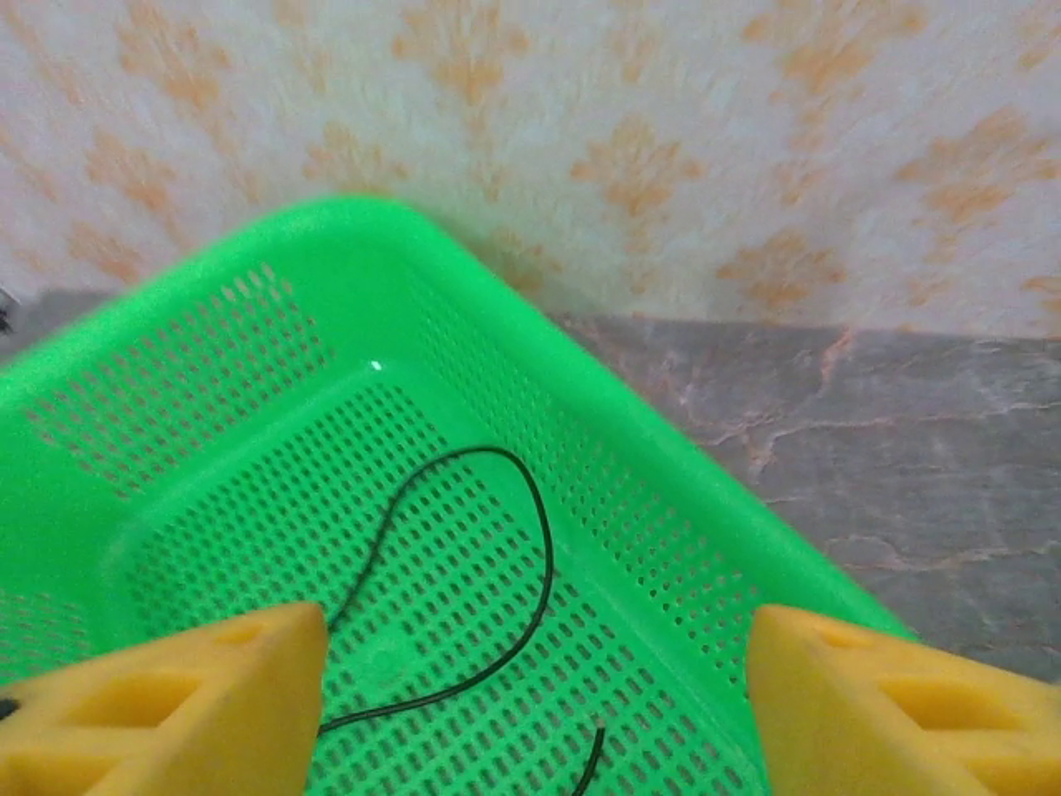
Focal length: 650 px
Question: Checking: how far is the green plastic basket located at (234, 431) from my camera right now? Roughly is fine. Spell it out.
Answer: Thirty-five centimetres.

